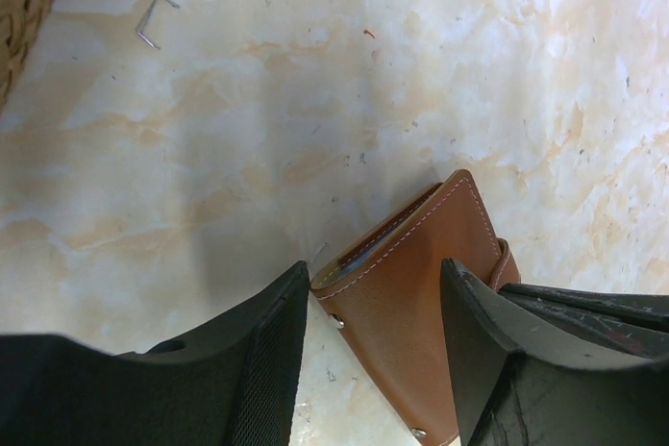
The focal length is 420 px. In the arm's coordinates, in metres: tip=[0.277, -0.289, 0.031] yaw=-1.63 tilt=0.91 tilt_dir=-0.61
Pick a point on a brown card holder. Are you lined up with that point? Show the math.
Brown card holder: at (376, 287)
Going straight down, the gripper lands at: (375, 269)
Gap right in the picture ≈ 0.000 m
Gap up in the picture ≈ -0.007 m
Picture right, in the arm's axes = (cos(yaw), sin(yaw)) = (cos(-1.63), sin(-1.63)) = (-0.059, -0.998)
Picture up, in the arm's axes = (-sin(yaw), cos(yaw)) = (0.998, -0.059)
Move = gap right · picture right + gap up · picture up = 0.000 · (-0.059, -0.998) + (-0.007) · (0.998, -0.059) = (-0.007, 0.000) m
New position = tip + move = (0.277, -0.289) + (-0.007, 0.000) = (0.270, -0.289) m
Distance to move = √((-0.007)² + 0.000²) = 0.007 m
Lined up (within 0.02 m)? 0.007 < 0.02, so yes
